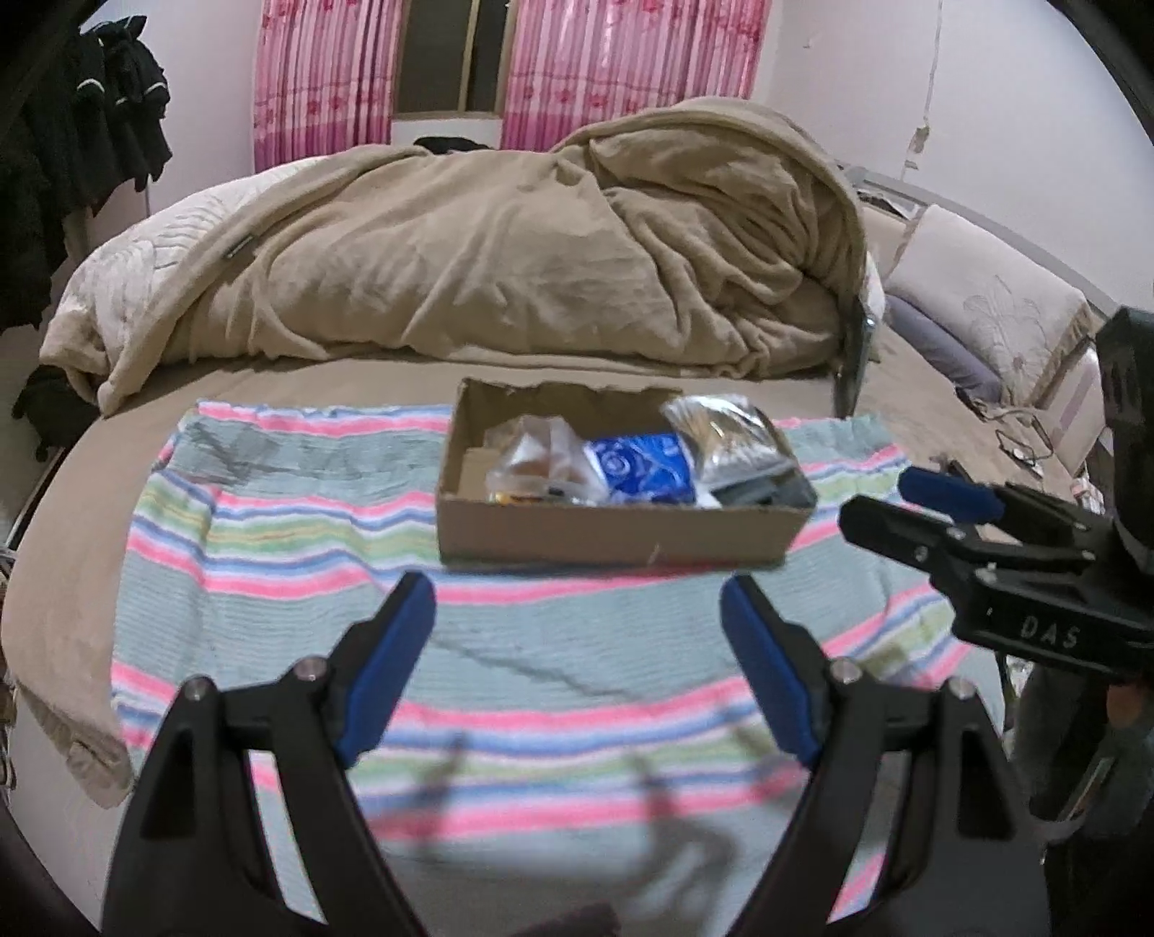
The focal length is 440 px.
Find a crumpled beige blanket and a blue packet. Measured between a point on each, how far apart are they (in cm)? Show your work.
Crumpled beige blanket: at (505, 246), depth ≈ 46.5 cm
Blue packet: at (642, 469), depth ≈ 28.8 cm
Gap in the image plane ≈ 28.6 cm
Depth gap = 46.5 - 28.8 = 17.7 cm
Distance = √(gap in the image plane² + depth gap²) = √(28.6² + 17.7²) = 33.6 cm
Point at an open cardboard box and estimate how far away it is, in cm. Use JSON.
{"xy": [614, 534], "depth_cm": 27.2}
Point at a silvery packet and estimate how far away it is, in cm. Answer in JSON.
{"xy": [729, 440], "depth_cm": 30.3}
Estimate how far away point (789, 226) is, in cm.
49.3
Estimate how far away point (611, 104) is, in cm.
199.1
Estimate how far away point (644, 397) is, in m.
0.348
